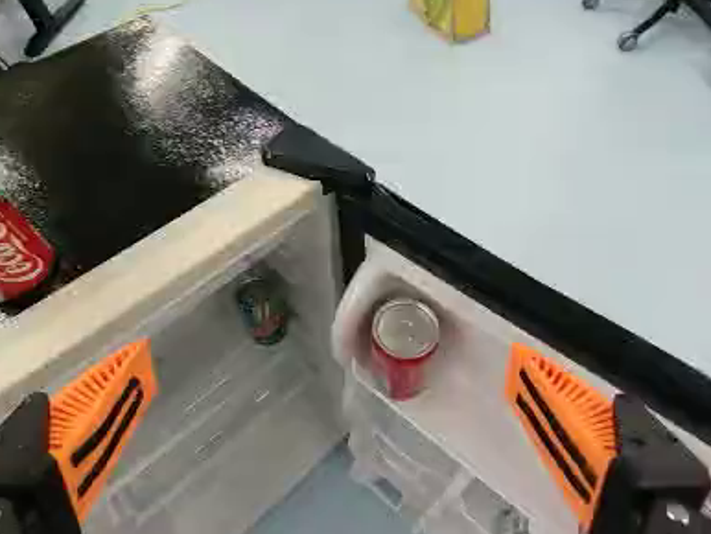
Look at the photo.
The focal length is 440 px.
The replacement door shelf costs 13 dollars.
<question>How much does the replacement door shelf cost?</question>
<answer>The replacement door shelf costs 13 dollars.</answer>
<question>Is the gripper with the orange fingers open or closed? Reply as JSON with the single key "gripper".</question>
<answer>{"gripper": "open"}</answer>
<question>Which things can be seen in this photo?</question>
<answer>In view are an open mini fridge, cans, two orange gripper fingers, a yellow object on the pale floor and some chair wheels.</answer>
<question>For this image, determine the depth of the red door can seen at (406, 347). (Unit: centimeters)</question>
<answer>about 35.6 centimetres</answer>
<question>Check which of the spot at (23, 28) and the spot at (41, 137) is farther from the camera.</question>
<answer>the spot at (23, 28)</answer>
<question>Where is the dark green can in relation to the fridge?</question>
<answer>The dark green can is inside the fridge.</answer>
<question>From this vantage point, how far off is the spot at (376, 293) (centimeters)?</question>
<answer>about 37.0 centimetres</answer>
